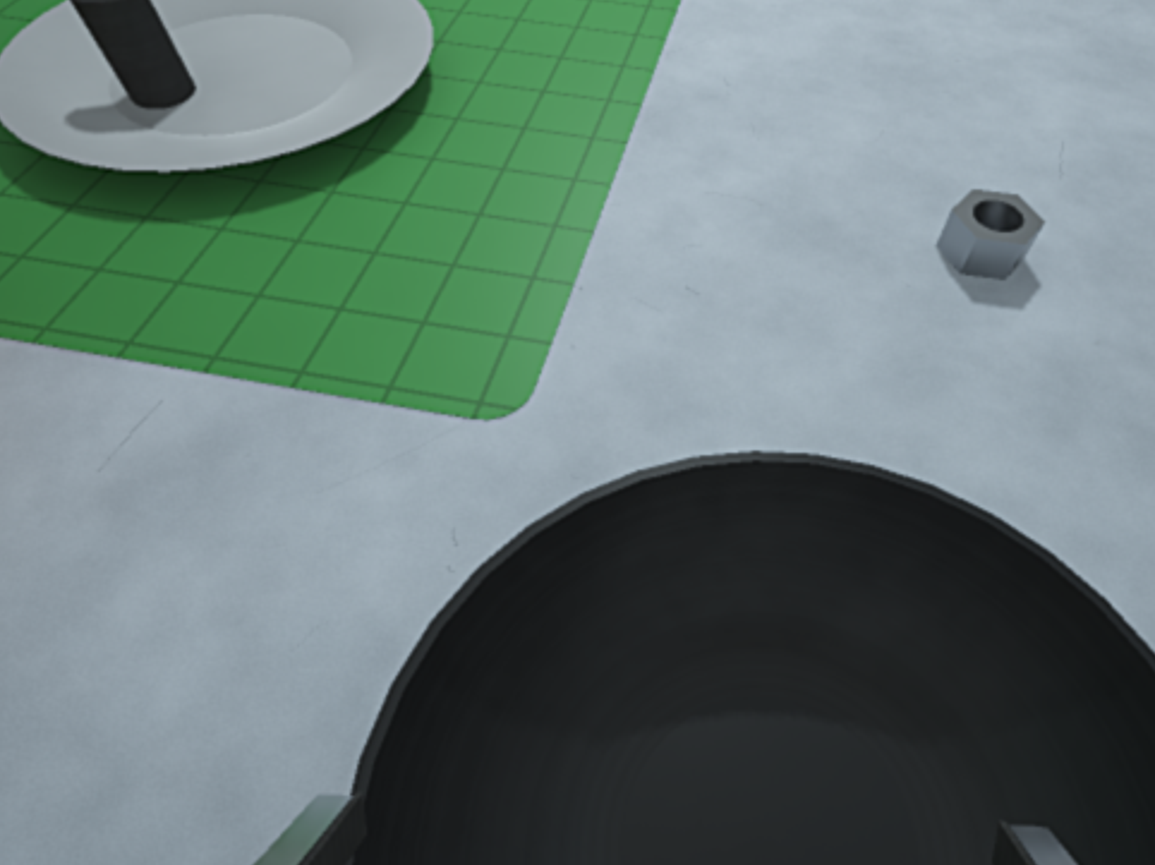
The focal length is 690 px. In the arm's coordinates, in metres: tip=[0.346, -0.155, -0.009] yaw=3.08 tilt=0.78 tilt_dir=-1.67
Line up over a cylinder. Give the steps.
Cylinder: at (132, 39)
Going straight down, the gripper lands at: (663, 859)
Offset right in the picture ≈ -0.241 m
Offset up in the picture ≈ 0.301 m
Picture right, in the arm's axes = (cos(yaw), sin(yaw)) = (cos(3.08), sin(3.08)) = (-0.998, 0.062)
Picture up, in the arm's axes = (-sin(yaw), cos(yaw)) = (-0.062, -0.998)
Move = offset right * picture right + offset up * picture up = -0.241 * (-0.998, 0.062) + 0.301 * (-0.062, -0.998) = (0.222, -0.315) m
Goal = tip + move = (0.346, -0.155) + (0.222, -0.315) = (0.568, -0.470) m
Distance to move = sqrt(0.222^2 + (-0.315)^2) = 0.385 m
Lined up before moving (within 0.02 m)? 0.385 >= 0.02, so no
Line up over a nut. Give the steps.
Nut: at (983, 245)
Going straight down, the gripper lands at: (663, 859)
Offset right in the picture ≈ 0.113 m
Offset up in the picture ≈ 0.223 m
Picture right, in the arm's axes = (cos(yaw), sin(yaw)) = (cos(3.08), sin(3.08)) = (-0.998, 0.062)
Picture up, in the arm's axes = (-sin(yaw), cos(yaw)) = (-0.062, -0.998)
Move = offset right * picture right + offset up * picture up = 0.113 * (-0.998, 0.062) + 0.223 * (-0.062, -0.998) = (-0.127, -0.216) m
Goal = tip + move = (0.346, -0.155) + (-0.127, -0.216) = (0.219, -0.371) m
Distance to move = sqrt((-0.127)^2 + (-0.216)^2) = 0.251 m
Lined up before moving (within 0.02 m)? 0.251 >= 0.02, so no
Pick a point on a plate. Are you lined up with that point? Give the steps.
Plate: at (243, 56)
Going straight down, the gripper lands at: (663, 859)
Offset right in the picture ≈ -0.225 m
Offset up in the picture ≈ 0.348 m
Picture right, in the arm's axes = (cos(yaw), sin(yaw)) = (cos(3.08), sin(3.08)) = (-0.998, 0.062)
Picture up, in the arm's axes = (-sin(yaw), cos(yaw)) = (-0.062, -0.998)
Move = offset right * picture right + offset up * picture up = -0.225 * (-0.998, 0.062) + 0.348 * (-0.062, -0.998) = (0.203, -0.361) m
Goal = tip + move = (0.346, -0.155) + (0.203, -0.361) = (0.549, -0.516) m
Distance to move = sqrt(0.203^2 + (-0.361)^2) = 0.414 m
Lined up (within 0.02 m)? 0.414 >= 0.02, so no
